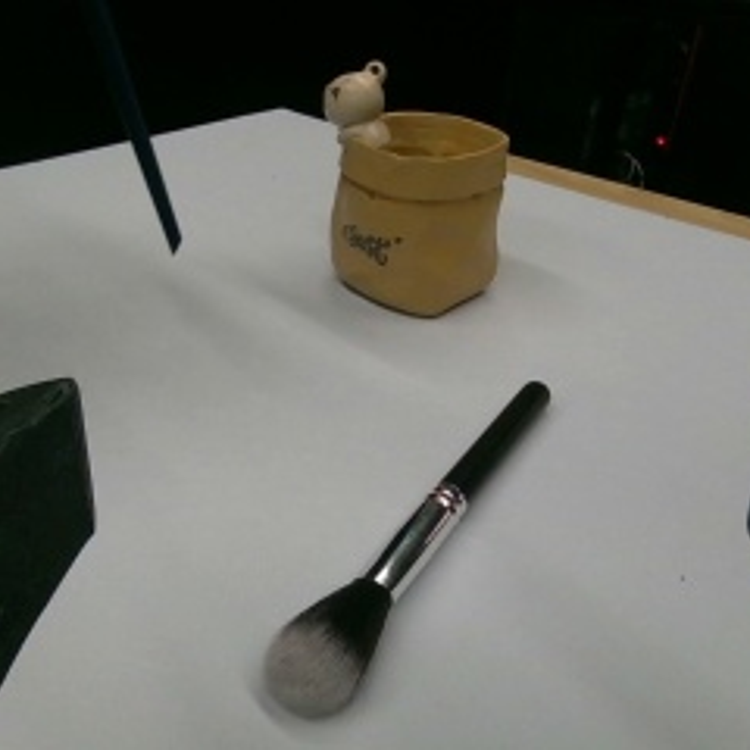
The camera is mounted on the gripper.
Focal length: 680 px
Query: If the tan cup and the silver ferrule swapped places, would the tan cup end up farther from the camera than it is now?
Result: no
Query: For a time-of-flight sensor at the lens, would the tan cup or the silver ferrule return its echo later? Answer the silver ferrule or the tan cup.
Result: the tan cup
